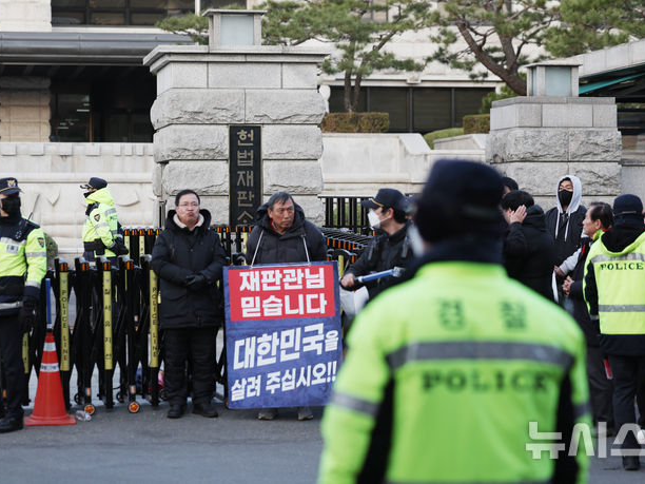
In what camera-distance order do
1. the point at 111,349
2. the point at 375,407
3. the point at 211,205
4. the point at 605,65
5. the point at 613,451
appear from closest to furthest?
the point at 375,407
the point at 613,451
the point at 111,349
the point at 211,205
the point at 605,65

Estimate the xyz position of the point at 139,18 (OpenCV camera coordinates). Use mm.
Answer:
(-6907, -8440, 43452)

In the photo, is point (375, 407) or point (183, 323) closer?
point (375, 407)

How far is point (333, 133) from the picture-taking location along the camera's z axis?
31.9 metres

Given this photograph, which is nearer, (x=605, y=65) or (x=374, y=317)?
(x=374, y=317)

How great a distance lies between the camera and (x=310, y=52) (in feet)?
50.6

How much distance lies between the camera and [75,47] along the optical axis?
110ft

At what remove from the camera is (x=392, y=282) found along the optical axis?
8.37 m

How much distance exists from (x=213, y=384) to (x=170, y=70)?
6802 millimetres

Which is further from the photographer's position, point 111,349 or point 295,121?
point 295,121

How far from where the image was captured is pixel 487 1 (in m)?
35.6

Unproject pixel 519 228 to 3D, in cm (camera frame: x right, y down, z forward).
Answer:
(149, -10, 871)

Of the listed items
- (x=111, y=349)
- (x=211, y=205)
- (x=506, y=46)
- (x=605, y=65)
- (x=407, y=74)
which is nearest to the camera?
(x=111, y=349)

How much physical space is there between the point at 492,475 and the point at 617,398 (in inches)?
215

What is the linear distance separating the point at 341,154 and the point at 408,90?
17.2 meters

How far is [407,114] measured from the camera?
158 ft

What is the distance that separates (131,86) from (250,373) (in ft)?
110

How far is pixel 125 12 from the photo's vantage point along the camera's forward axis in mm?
43330

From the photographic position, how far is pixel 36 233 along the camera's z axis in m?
9.13

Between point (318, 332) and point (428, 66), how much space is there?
38.9m

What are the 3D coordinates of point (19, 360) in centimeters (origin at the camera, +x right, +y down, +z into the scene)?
(-237, 92, 902)

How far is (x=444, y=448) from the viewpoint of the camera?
2787 mm

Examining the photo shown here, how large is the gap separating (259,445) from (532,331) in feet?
19.5
